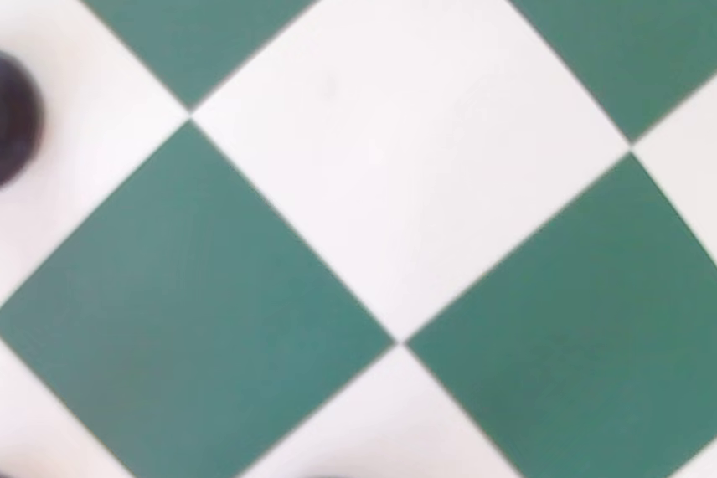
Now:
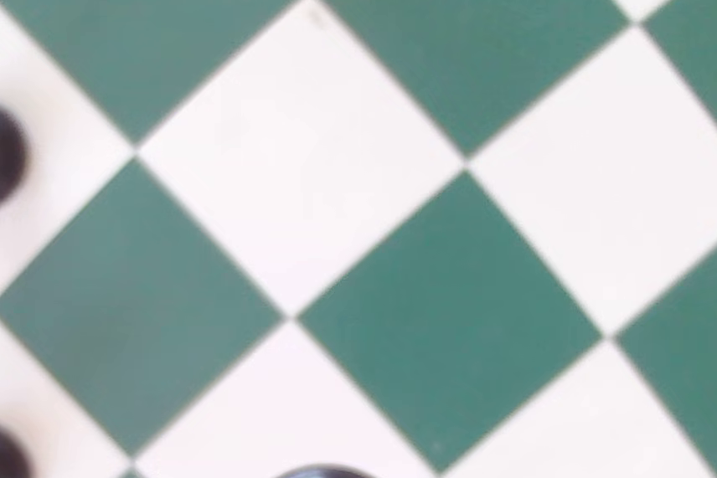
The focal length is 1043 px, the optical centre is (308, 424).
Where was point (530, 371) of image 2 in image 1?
[700, 416]
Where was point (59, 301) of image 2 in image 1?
[84, 316]
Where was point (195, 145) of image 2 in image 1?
[271, 106]
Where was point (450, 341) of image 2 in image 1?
[604, 377]
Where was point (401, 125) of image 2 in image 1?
[552, 90]
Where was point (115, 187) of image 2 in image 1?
[161, 164]
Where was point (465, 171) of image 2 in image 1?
[630, 155]
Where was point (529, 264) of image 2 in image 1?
[707, 280]
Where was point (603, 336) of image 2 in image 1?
out of view
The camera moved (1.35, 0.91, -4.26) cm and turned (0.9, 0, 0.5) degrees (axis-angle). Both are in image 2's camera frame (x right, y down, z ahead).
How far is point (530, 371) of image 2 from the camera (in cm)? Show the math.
Same point in image 1: (700, 416)
Lens distortion: too large to triangulate
Depth by eye: about 16.7 cm
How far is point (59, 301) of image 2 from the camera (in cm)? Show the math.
Same point in image 1: (84, 316)
Lens distortion: too large to triangulate
Depth by eye: about 16.7 cm
